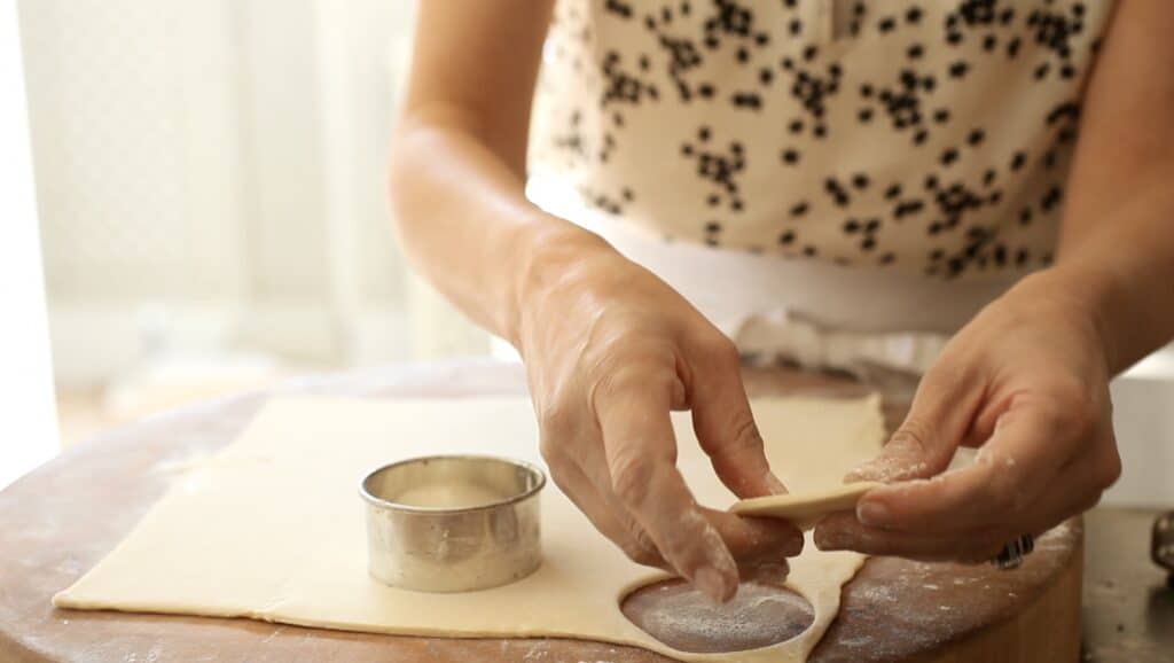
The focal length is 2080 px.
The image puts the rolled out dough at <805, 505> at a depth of 818 millimetres.
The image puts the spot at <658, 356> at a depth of 834 millimetres.
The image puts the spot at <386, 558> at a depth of 932 millimetres.
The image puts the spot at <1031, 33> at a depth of 1179 millimetres.
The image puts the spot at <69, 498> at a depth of 1056 millimetres.
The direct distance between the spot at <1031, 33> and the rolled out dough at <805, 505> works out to 462 millimetres.
